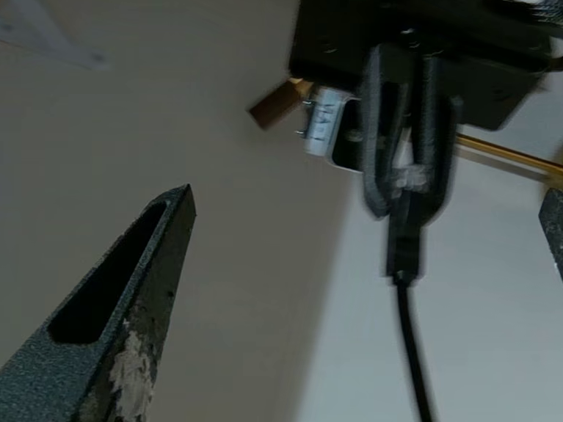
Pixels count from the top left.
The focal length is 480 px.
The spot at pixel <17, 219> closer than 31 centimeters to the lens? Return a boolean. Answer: false
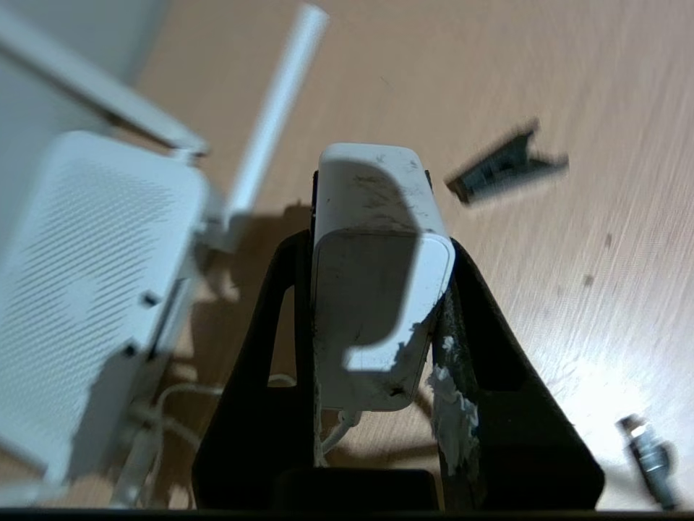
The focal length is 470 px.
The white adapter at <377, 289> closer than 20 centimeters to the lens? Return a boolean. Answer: true
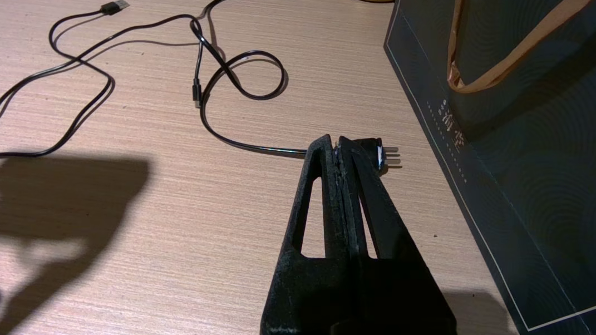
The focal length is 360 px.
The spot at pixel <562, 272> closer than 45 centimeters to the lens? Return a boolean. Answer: true
